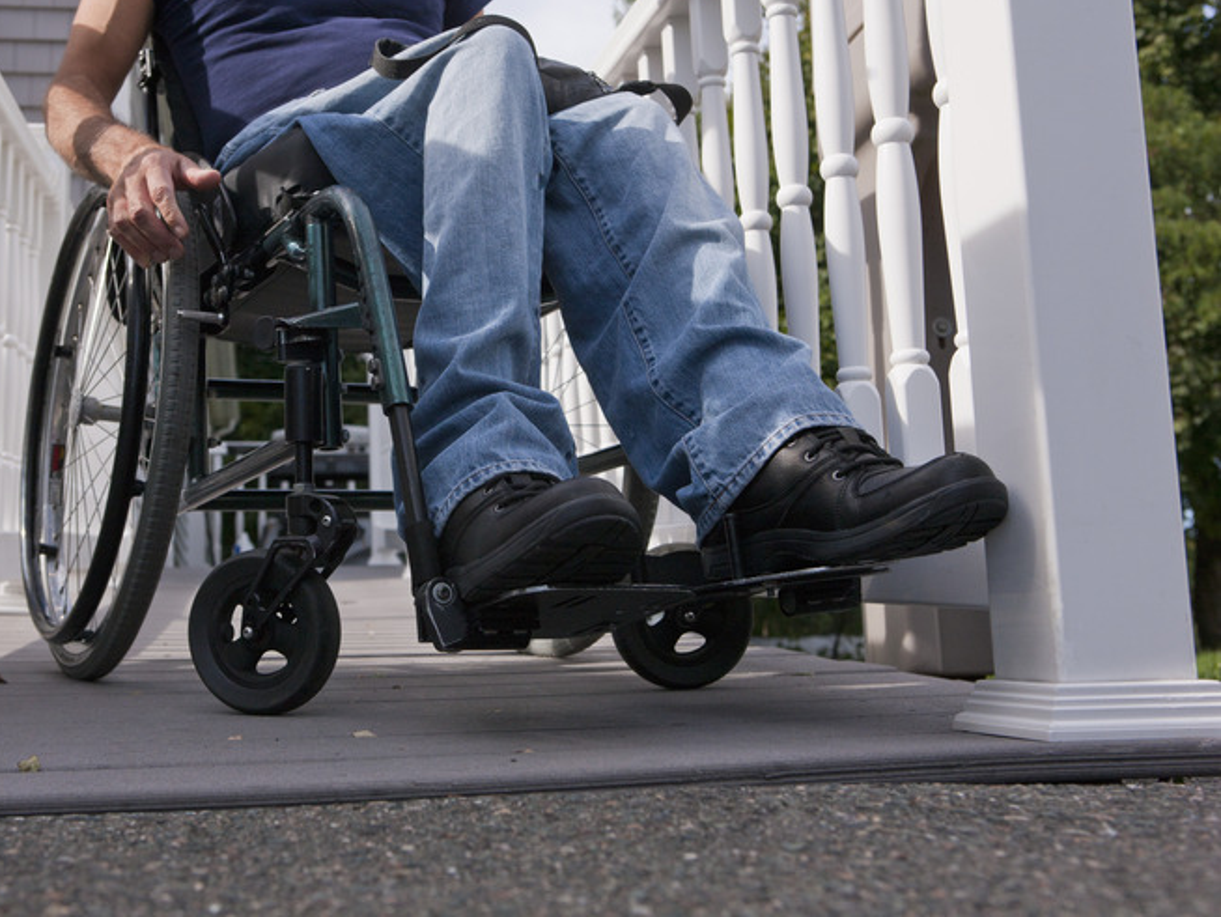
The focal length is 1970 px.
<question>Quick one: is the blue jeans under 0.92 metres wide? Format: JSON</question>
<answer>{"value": true}</answer>
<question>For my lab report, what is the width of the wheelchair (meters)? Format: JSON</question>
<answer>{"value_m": 0.6}</answer>
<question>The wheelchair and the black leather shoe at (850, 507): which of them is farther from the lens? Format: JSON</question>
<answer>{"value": "wheelchair"}</answer>
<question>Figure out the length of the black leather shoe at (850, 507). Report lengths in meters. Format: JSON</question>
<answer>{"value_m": 0.3}</answer>
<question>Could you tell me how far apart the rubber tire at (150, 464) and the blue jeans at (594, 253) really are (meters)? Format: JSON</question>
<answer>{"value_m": 0.5}</answer>
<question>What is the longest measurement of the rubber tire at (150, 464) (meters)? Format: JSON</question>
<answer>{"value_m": 0.5}</answer>
